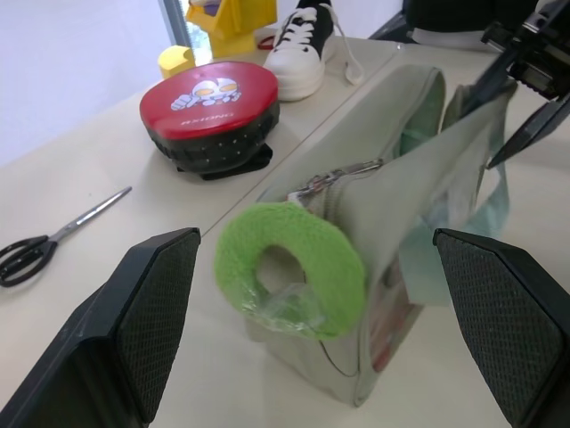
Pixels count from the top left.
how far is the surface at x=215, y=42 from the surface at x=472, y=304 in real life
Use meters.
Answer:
0.750
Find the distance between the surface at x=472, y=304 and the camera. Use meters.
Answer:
0.084
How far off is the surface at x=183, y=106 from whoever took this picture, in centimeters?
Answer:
44.9
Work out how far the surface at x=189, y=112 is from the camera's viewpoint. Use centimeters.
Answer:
43.0
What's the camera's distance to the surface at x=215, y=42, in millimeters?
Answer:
706
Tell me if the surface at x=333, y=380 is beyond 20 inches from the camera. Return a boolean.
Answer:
false
